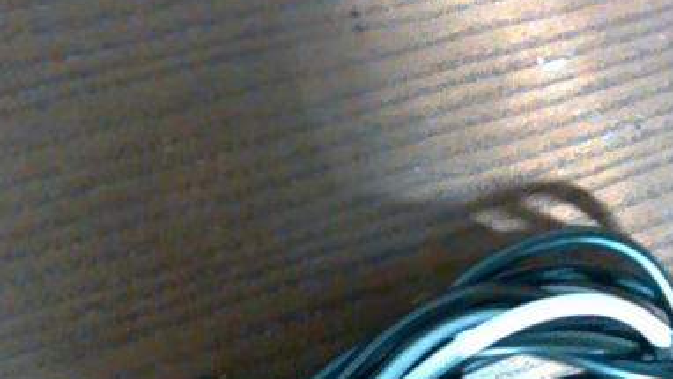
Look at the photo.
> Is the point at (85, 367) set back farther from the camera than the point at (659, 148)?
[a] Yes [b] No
[b] No
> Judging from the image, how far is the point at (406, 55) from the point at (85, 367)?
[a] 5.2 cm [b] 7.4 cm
[b] 7.4 cm
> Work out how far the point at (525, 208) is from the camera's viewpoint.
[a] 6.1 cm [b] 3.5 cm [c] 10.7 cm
[c] 10.7 cm
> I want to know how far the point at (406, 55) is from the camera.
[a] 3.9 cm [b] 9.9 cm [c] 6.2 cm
[b] 9.9 cm
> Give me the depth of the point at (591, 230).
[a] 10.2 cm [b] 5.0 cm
[a] 10.2 cm
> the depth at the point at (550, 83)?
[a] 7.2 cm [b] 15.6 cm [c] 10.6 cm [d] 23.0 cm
[c] 10.6 cm
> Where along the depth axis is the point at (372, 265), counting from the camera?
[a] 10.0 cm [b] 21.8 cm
[a] 10.0 cm
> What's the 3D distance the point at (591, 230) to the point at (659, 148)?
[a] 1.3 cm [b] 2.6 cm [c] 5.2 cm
[b] 2.6 cm
